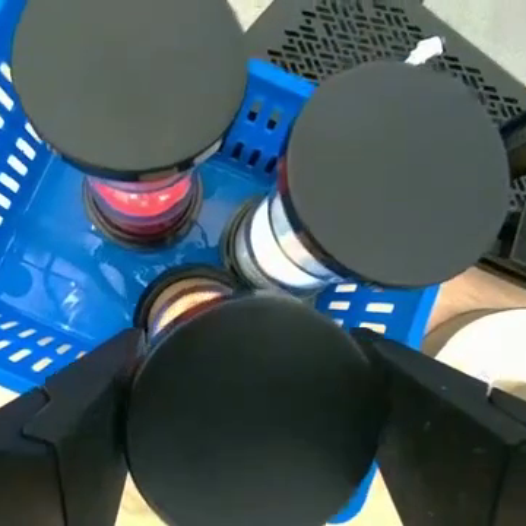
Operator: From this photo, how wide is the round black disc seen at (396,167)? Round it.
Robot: Somewhere near 5 cm.
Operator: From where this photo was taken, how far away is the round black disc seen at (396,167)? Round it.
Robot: Depth: 9 cm.
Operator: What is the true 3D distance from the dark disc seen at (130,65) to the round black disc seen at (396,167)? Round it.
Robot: About 6 cm, straight-line.
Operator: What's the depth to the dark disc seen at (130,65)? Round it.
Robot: About 9 cm from the camera.
